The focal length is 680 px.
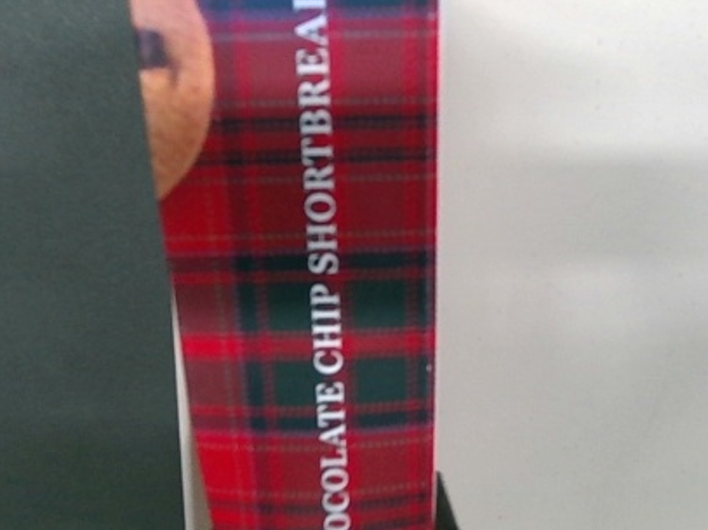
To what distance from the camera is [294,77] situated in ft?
0.297

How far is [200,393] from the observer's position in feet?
0.349

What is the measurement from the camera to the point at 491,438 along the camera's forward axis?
0.703 feet

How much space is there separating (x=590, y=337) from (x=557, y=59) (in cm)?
8.5

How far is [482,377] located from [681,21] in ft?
0.383

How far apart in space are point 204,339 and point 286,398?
16mm

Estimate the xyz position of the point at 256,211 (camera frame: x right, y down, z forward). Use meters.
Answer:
(-0.014, -0.008, 0.097)

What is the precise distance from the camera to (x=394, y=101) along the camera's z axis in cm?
9.2

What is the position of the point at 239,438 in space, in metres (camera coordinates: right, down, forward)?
(-0.018, 0.028, 0.109)

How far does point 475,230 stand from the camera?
19.5 centimetres

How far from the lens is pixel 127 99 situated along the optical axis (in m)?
0.180

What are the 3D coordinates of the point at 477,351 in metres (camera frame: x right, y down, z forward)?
(0.038, 0.027, 0.206)

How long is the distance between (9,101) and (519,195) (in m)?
0.139

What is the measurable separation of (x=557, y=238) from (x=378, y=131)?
0.119 m

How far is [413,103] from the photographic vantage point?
3.65 inches

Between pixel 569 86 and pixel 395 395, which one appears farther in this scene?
pixel 569 86

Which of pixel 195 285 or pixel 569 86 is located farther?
pixel 569 86

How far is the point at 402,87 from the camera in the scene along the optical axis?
92 mm

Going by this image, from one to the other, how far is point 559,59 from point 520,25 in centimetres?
1.4

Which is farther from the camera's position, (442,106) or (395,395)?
(442,106)

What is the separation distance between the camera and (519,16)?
178 millimetres
